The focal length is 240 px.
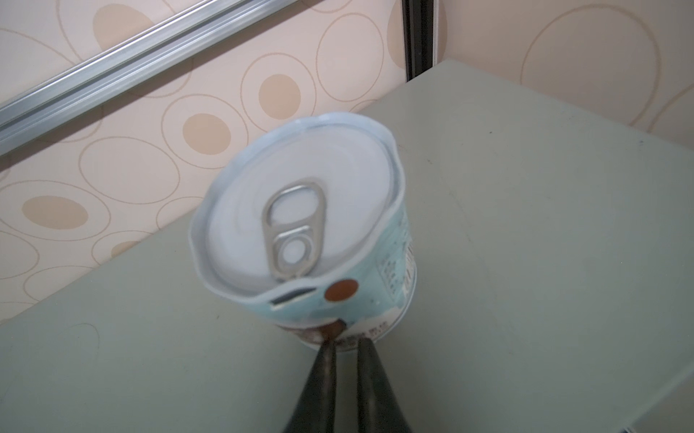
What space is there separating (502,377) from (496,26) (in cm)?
30.5

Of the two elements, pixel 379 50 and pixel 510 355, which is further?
pixel 379 50

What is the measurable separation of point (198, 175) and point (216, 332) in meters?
0.309

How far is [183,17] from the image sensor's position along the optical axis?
23.3 centimetres

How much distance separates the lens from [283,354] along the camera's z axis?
0.366 feet

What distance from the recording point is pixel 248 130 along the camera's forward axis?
0.354 meters

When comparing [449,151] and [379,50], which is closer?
[449,151]

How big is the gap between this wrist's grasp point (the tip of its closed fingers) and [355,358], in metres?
0.013

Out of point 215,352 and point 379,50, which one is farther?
point 379,50

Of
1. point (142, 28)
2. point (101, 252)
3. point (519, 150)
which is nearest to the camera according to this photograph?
point (519, 150)

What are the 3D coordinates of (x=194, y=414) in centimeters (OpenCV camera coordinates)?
(-6.8, 8.4, 10.8)

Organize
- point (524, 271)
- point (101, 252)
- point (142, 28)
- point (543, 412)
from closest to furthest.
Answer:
point (543, 412)
point (524, 271)
point (142, 28)
point (101, 252)

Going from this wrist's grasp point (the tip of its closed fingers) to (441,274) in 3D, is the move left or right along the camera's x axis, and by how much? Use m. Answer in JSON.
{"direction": "right", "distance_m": 0.045}

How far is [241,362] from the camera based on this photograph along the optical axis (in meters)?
0.115

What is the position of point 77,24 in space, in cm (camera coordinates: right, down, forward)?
(-25.3, -16.6, 22.8)

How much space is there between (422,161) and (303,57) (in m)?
0.252

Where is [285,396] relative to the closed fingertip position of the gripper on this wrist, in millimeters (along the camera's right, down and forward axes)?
(-25, 21, 7)

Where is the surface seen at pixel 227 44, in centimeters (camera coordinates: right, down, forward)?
(-13.8, -18.4, 28.1)

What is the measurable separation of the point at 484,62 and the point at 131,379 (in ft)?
1.314

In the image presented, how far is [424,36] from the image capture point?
1.088 ft

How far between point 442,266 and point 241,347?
0.343ft

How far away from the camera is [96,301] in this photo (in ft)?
0.543

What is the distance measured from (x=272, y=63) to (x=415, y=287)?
1.038 ft

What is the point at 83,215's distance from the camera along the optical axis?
13.49 inches

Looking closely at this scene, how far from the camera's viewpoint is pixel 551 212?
0.378 feet

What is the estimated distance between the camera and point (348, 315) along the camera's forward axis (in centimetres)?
7.4

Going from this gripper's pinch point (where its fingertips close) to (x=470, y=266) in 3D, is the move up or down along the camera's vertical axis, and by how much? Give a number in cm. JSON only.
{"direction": "up", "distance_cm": 2.8}
